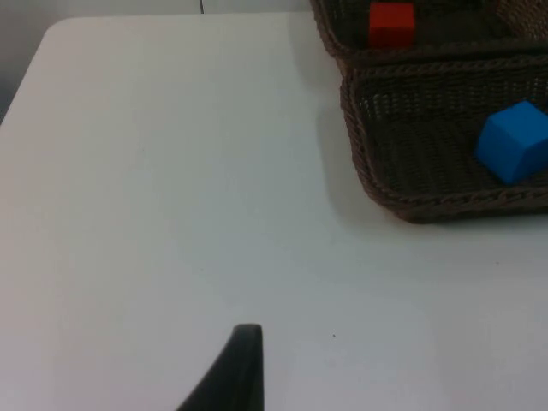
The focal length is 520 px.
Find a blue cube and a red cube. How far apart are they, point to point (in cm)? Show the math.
Blue cube: at (512, 145), depth ≈ 48.6 cm
Red cube: at (390, 19), depth ≈ 60.3 cm
Offset in the image plane ≈ 18.1 cm
Depth offset = 60.3 - 48.6 = 11.7 cm
Total distance = sqrt(offset in the image plane^2 + depth offset^2) = sqrt(18.1^2 + 11.7^2) = 21.6 cm
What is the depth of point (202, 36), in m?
0.71
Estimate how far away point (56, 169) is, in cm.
55.6
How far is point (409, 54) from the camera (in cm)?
56.0
